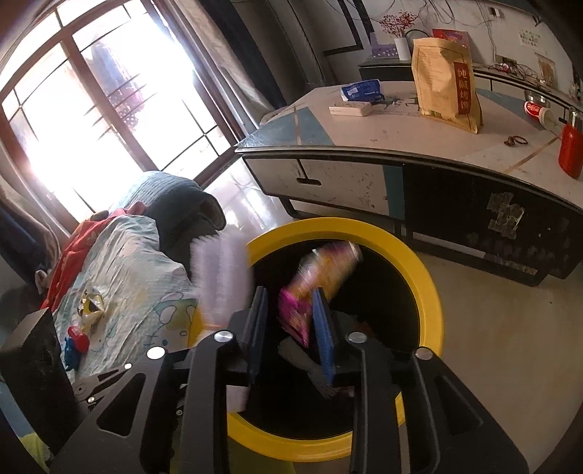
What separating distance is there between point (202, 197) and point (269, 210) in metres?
0.490

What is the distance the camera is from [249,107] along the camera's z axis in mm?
1686

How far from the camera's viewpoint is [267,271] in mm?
307

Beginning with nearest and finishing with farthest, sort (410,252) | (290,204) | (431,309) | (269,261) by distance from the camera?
(431,309), (410,252), (269,261), (290,204)

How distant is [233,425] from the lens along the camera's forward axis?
5.96 inches

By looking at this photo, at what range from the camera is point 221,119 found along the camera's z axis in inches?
71.51

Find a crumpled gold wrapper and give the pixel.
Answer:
(89, 305)

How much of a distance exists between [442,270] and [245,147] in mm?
875

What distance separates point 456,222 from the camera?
478mm

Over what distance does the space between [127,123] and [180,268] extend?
177.9 cm

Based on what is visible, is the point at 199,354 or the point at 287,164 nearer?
the point at 199,354

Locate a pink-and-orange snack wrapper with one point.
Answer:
(321, 281)

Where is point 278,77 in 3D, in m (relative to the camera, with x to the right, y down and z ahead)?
(-0.102, -1.515, 1.701)

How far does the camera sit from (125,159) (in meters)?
1.365

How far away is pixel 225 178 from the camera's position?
185.2 centimetres

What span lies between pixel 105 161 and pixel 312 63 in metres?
1.990

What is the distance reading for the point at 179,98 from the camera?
1497mm

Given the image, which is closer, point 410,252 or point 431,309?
point 431,309

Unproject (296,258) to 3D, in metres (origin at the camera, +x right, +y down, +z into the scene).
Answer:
(0.009, 0.026, 0.304)
